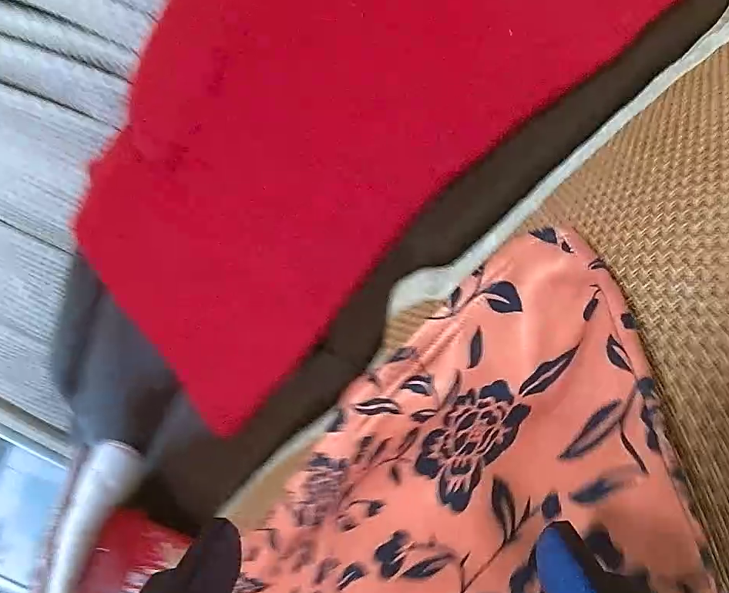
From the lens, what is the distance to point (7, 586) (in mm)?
885

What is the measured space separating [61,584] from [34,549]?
0.765m

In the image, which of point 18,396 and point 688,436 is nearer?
point 688,436

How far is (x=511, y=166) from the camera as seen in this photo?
1.355ft

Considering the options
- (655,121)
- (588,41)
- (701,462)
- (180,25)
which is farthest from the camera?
(180,25)

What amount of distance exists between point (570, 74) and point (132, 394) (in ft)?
2.720

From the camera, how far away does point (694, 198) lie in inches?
8.44

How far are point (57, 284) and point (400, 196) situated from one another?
3.148 feet

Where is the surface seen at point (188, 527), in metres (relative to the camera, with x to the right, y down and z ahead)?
(-0.333, 0.411, 0.757)

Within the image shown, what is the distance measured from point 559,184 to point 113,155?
0.639 meters

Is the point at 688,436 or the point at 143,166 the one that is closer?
the point at 688,436

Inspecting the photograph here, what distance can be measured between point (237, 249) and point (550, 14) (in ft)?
1.428

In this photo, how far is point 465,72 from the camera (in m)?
0.402

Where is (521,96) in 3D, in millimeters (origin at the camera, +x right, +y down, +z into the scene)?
(138, -188, 389)

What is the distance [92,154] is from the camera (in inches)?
33.43

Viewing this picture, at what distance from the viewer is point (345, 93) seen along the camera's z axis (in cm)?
46.1

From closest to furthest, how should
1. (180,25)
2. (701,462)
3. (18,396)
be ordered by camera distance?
(701,462) < (180,25) < (18,396)

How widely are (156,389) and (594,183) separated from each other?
723mm

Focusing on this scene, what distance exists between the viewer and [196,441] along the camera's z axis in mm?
697

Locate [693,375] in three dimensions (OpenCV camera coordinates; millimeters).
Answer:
(141, 27, 166)

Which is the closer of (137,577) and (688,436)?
(688,436)

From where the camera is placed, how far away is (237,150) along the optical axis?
54.0 cm

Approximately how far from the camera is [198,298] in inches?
24.38
